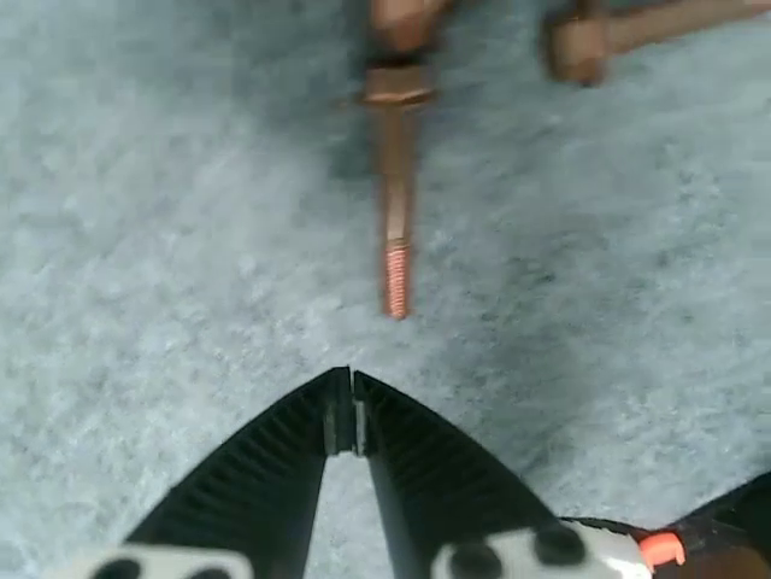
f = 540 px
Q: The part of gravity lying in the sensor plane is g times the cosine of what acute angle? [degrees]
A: 60
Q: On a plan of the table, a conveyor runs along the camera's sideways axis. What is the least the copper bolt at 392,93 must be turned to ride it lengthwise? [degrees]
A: 87
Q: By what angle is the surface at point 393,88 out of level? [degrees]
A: 6
